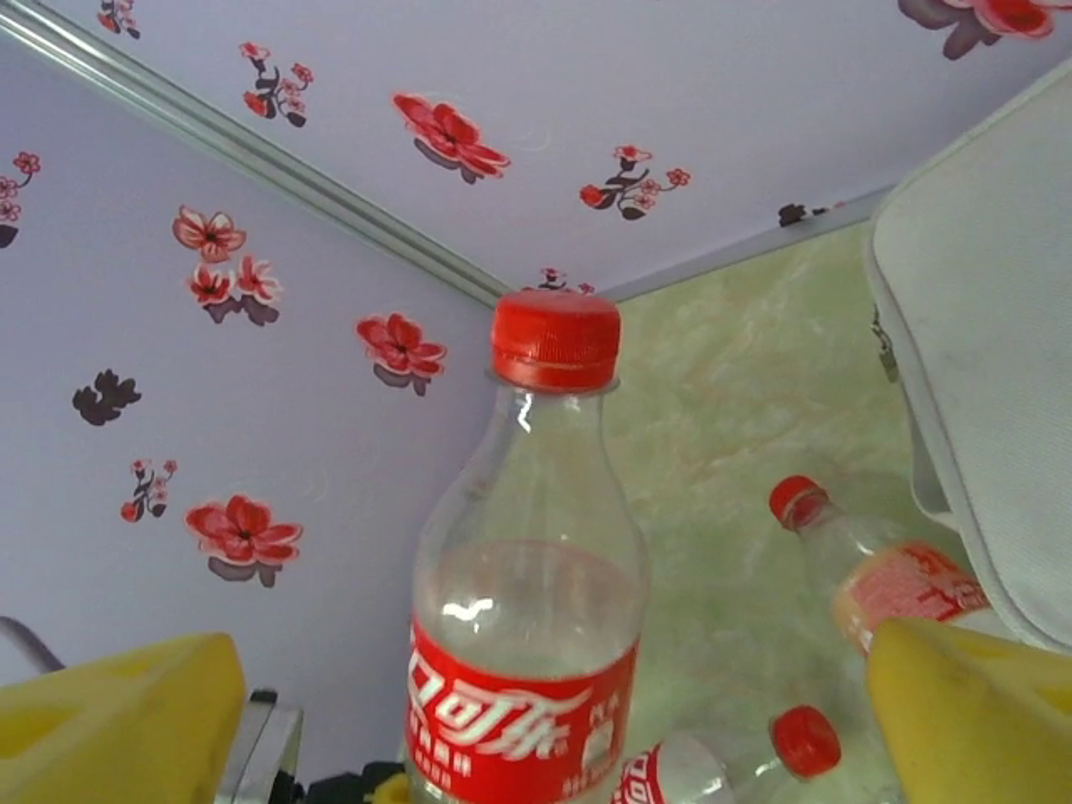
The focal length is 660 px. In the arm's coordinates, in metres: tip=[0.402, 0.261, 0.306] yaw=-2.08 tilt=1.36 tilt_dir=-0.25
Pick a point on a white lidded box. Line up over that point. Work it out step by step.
White lidded box: pixel (990, 320)
Going straight down, the gripper lands: right of the image
Gap right in the image ≈ 0.061 m (measured in the arm's xy plane; from this camera angle, the point appears left of the landing spot)
Gap up in the image ≈ 0.175 m
Image right, in the arm's axes = (cos(yaw), sin(yaw)) = (cos(-2.08), sin(-2.08)) = (-0.487, -0.873)
Image up, in the arm's axes = (-sin(yaw), cos(yaw)) = (0.873, -0.487)
Move = gap right × image right + gap up × image up = 0.061 × (-0.487, -0.873) + 0.175 × (0.873, -0.487) = (0.123, -0.138) m
New position = tip + move = (0.402, 0.261) + (0.123, -0.138) = (0.525, 0.123) m
Length of the move = √(0.123² + (-0.138)²) = 0.185 m
Already lined up (within 0.02 m)? 0.185 ≥ 0.02, so no
